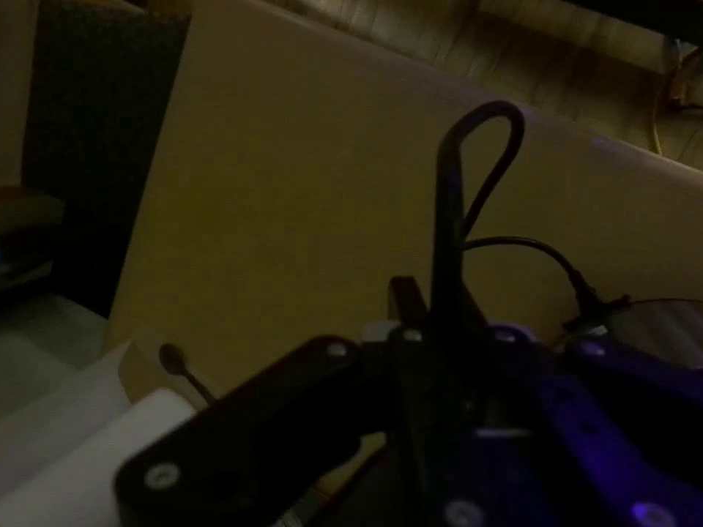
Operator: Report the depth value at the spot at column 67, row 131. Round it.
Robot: 41 in.
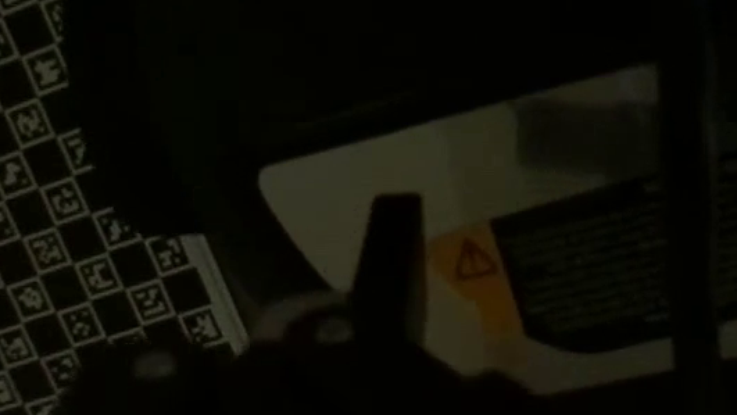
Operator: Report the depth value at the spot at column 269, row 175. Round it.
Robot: 10 in.
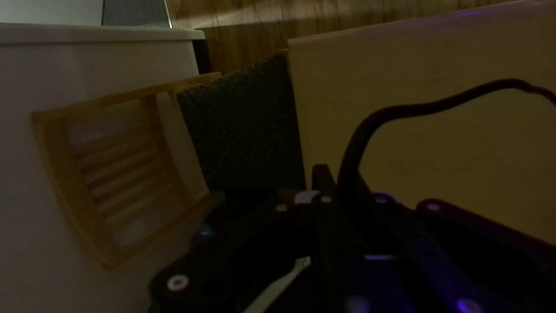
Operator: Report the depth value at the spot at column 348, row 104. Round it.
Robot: 24 in.
